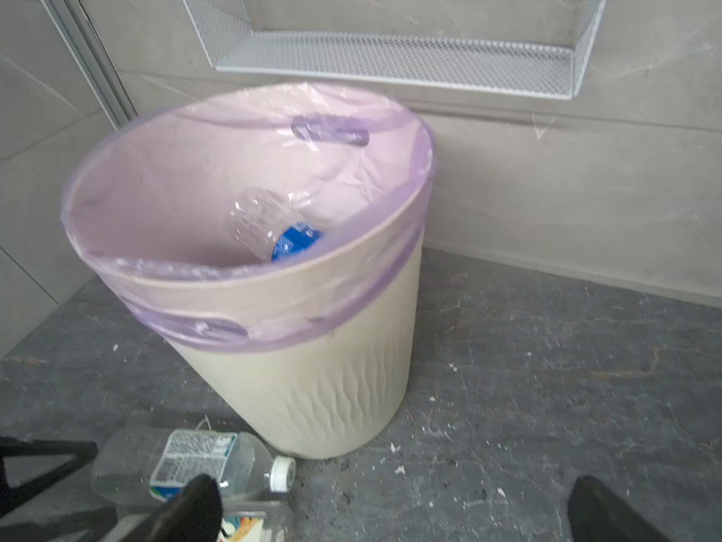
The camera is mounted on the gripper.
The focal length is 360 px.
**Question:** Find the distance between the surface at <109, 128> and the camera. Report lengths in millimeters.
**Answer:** 741 mm

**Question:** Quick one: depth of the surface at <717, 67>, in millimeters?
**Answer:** 360 mm

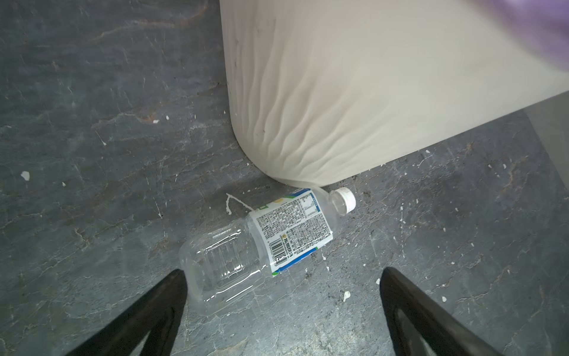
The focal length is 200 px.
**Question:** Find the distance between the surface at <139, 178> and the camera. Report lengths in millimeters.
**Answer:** 231 mm

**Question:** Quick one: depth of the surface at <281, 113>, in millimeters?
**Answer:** 138 mm

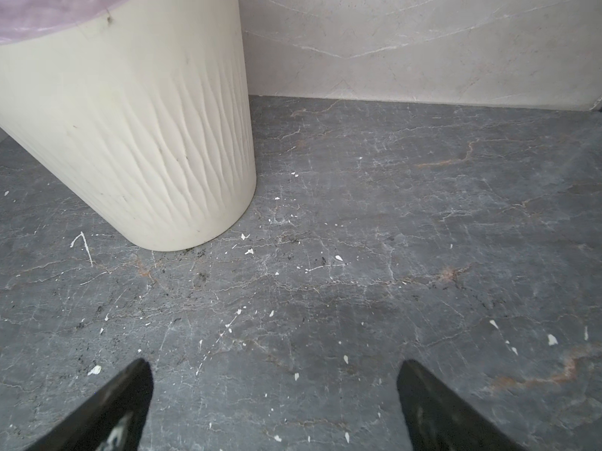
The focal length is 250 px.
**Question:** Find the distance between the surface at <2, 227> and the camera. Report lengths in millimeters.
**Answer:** 343 mm

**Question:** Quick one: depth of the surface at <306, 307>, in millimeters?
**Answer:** 279 mm

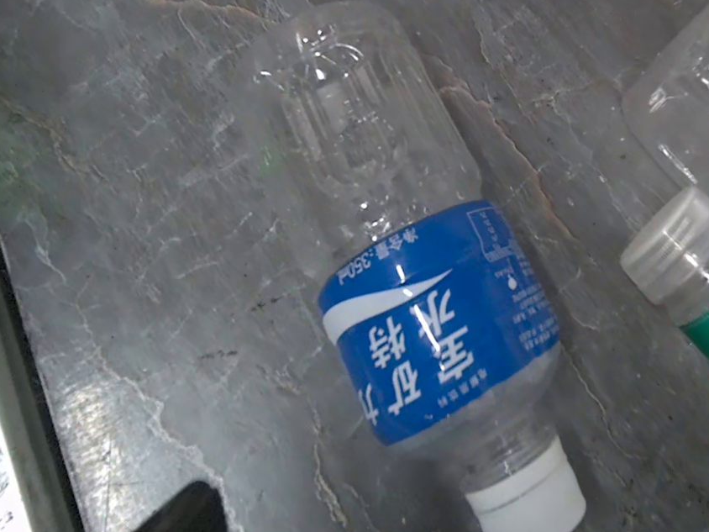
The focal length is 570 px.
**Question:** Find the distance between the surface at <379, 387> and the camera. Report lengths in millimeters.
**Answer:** 159 mm

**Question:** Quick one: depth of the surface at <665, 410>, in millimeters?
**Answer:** 204 mm

